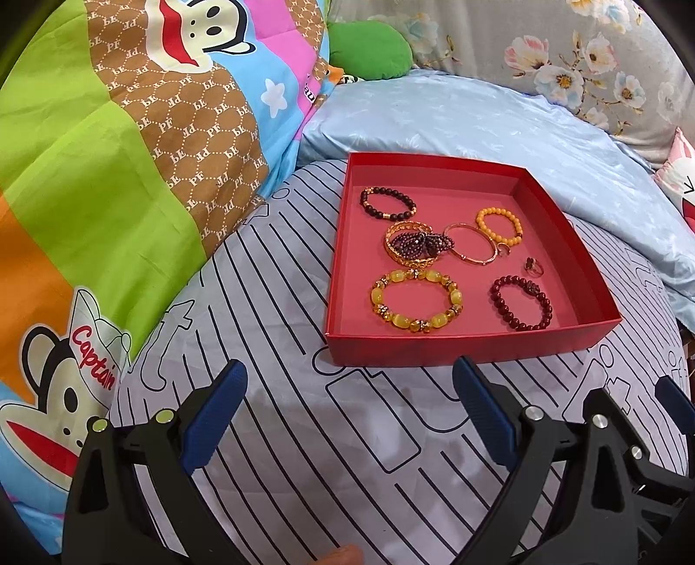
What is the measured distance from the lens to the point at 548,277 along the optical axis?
0.222m

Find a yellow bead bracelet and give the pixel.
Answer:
(416, 300)

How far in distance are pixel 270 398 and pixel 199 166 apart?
0.245 m

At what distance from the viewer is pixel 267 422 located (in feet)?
0.528

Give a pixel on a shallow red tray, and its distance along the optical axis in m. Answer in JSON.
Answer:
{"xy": [469, 348], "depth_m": 0.154}

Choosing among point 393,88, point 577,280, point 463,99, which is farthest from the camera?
point 393,88

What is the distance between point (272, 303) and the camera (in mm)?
222

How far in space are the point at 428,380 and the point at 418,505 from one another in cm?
9.1

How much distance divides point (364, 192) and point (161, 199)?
23.1 centimetres

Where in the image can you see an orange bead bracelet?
[498, 225]

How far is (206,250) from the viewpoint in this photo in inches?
10.44

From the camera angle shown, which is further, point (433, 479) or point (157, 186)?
point (157, 186)

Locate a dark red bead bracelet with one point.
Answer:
[521,303]

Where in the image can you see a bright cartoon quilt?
(109, 174)

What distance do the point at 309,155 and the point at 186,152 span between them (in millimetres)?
221

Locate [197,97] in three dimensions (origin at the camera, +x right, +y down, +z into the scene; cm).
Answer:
(-17.0, -21.1, 21.4)

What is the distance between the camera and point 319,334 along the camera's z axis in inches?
7.98

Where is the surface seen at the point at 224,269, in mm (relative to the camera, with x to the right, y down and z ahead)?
(-123, -13, 248)

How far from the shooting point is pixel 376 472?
5.44 inches

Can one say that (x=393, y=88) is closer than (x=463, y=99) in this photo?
No

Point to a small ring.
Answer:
[533, 266]

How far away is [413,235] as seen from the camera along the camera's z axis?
0.243 m

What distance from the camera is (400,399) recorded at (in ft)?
0.551
